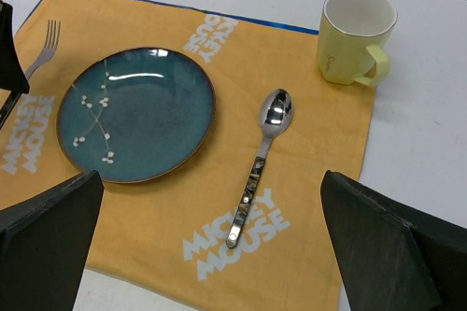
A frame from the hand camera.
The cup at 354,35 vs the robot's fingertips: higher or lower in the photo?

higher

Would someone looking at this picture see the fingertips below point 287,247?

no

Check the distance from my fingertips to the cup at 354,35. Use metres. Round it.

0.33

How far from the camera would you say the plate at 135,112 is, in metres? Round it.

0.51

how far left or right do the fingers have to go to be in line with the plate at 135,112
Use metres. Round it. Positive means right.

-0.10

